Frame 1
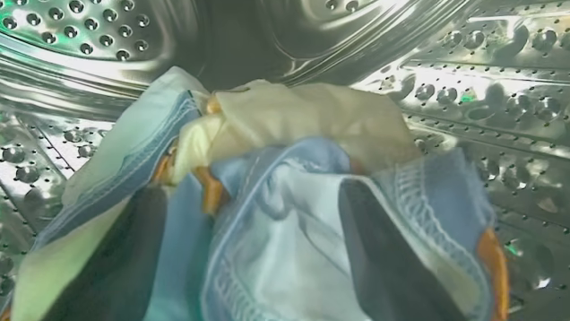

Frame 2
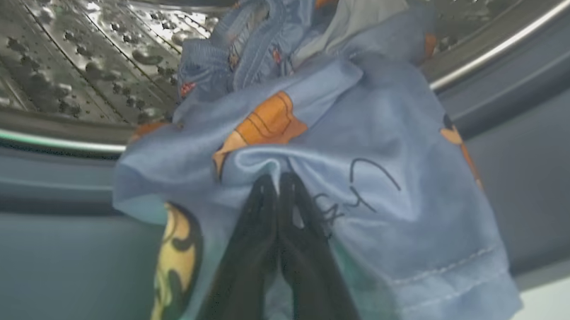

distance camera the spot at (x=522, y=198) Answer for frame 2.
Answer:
approximately 4.7 inches
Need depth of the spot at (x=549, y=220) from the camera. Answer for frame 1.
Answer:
approximately 9.5 inches
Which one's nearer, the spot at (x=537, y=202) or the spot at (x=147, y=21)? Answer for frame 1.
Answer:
the spot at (x=537, y=202)
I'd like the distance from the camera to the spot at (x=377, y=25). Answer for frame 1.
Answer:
approximately 13.1 inches
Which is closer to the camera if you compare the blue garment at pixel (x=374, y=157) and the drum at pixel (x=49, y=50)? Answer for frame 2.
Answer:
the blue garment
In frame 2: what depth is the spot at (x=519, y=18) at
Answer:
approximately 5.6 inches
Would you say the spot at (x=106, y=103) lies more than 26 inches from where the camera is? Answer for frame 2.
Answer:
no
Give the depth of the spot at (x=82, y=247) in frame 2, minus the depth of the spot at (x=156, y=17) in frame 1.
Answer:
-7.5 inches
